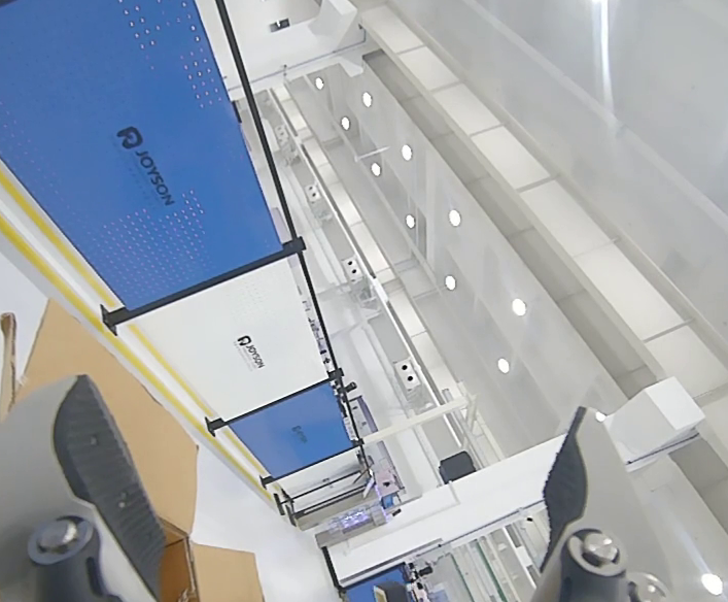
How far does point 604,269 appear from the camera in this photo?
18.078ft

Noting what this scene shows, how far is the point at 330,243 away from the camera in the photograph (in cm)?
833.3

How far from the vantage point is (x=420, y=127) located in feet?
25.835

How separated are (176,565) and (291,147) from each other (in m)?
9.051

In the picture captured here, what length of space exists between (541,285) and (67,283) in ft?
17.679

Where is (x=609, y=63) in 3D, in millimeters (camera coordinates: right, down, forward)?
(2343, -2266, 5199)

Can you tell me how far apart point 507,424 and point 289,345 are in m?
4.842

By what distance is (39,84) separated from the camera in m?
1.842

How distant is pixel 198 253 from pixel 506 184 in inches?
182.59

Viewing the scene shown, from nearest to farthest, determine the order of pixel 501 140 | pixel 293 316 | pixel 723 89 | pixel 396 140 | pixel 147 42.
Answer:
pixel 147 42 → pixel 293 316 → pixel 723 89 → pixel 501 140 → pixel 396 140

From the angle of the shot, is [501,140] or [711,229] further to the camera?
[501,140]

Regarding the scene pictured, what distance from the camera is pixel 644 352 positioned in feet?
16.653

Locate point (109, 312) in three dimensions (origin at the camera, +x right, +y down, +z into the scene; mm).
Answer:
(-1364, 51, 2589)

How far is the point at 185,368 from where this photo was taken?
123.12 inches

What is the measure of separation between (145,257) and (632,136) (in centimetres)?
478.8

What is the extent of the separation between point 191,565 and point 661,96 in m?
5.570

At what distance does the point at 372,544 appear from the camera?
17.207ft

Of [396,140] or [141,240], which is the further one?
[396,140]

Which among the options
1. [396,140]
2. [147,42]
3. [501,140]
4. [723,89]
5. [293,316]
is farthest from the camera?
[396,140]

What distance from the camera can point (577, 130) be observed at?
5818mm

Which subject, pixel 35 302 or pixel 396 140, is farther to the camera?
pixel 396 140

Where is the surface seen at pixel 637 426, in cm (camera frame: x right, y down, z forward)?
(266.0, 120.1, 473.9)

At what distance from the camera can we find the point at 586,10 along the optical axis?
207.29 inches
